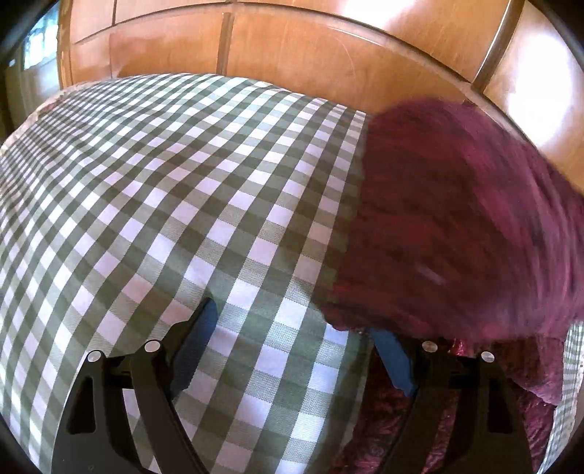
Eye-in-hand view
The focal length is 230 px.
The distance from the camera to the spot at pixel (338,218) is 16.1 centimeters.
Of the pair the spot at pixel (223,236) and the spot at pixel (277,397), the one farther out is the spot at pixel (223,236).
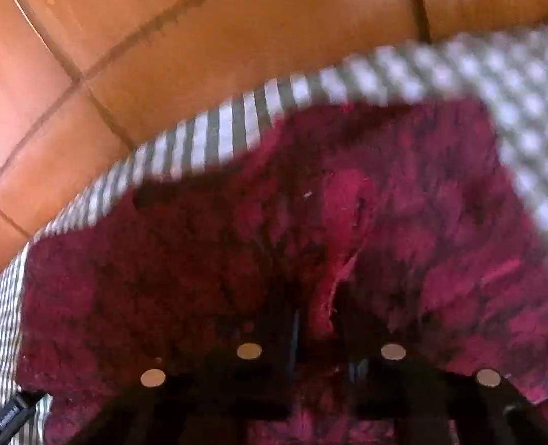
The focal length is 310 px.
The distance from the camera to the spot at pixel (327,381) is 10.6 centimeters.
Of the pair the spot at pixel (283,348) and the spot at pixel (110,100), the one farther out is the spot at pixel (110,100).
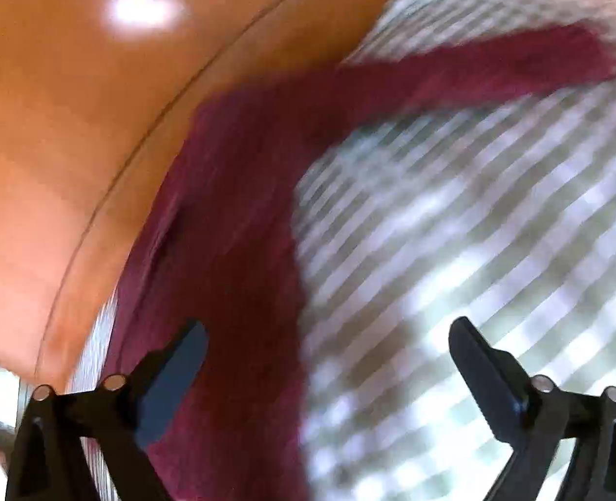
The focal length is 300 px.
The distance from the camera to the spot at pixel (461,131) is 24.8 centimeters.
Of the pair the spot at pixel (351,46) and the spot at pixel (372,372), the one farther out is the spot at pixel (351,46).
